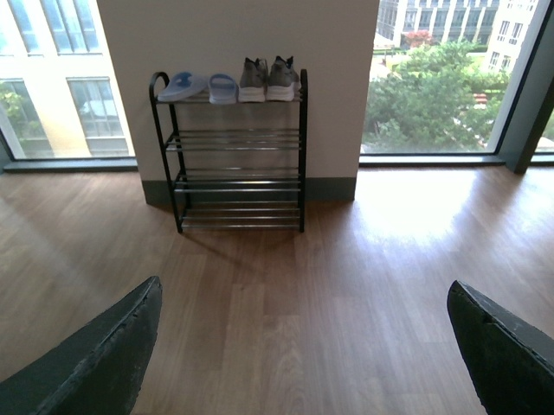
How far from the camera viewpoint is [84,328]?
7.3 cm

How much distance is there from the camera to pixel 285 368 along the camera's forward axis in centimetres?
86.5

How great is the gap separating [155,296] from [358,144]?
4.541 feet

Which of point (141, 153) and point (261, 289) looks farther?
point (141, 153)

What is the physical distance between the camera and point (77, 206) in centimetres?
150.7

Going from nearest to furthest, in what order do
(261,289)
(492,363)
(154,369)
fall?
(492,363) → (154,369) → (261,289)

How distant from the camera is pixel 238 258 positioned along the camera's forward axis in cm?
120.9

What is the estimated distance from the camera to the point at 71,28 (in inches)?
61.34

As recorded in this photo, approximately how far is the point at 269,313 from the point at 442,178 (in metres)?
1.16

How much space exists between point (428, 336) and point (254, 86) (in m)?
0.90

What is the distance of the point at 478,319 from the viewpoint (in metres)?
0.09

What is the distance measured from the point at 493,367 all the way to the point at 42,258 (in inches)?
57.09

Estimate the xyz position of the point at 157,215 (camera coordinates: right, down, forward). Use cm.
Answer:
(-50.2, 1.7, 143.6)

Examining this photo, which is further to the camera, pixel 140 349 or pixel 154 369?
pixel 154 369

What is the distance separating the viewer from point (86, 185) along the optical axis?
1668 mm

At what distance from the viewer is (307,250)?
4.074ft

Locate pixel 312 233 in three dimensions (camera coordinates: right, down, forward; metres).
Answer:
(0.136, 0.085, 1.321)

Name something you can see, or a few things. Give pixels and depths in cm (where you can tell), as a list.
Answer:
- shoe rack (233, 155)
- pale blue slide (181, 86): 115.0 cm
